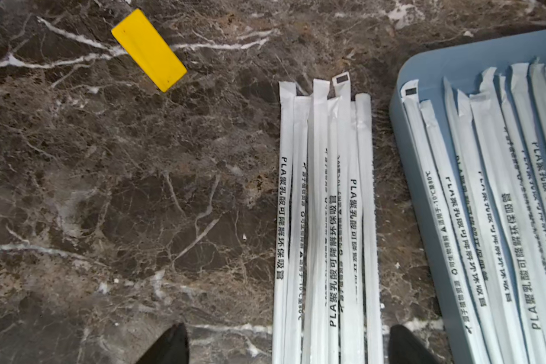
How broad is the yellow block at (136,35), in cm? 2.9 cm
